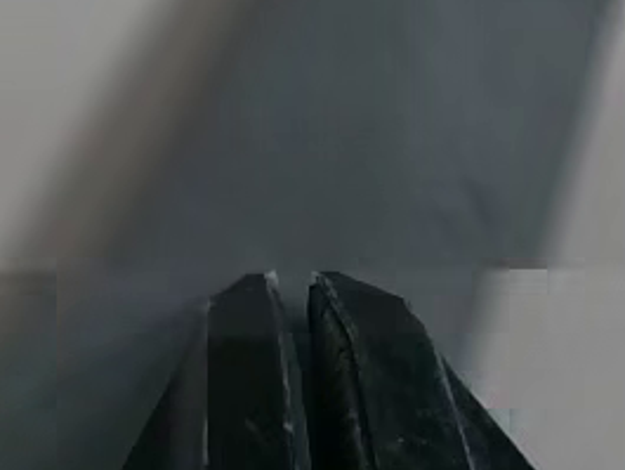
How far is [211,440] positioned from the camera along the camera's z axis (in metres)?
0.067

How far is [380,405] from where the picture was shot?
0.230 feet

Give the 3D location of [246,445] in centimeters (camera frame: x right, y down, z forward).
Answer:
(-0.5, 1.5, 6.7)

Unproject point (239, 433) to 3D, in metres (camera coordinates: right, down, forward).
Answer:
(-0.005, 0.014, 0.068)

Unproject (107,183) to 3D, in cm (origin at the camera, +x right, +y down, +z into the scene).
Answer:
(-3.0, -0.8, 13.5)

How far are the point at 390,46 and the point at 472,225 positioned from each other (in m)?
0.028

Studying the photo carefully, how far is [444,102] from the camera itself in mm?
132

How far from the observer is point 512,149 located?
136 millimetres

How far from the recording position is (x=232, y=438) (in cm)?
6.7

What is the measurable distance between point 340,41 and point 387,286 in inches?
1.47

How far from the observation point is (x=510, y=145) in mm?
136

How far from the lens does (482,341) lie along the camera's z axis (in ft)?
0.425

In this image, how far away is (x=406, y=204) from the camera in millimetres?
124

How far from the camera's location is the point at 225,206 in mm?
120
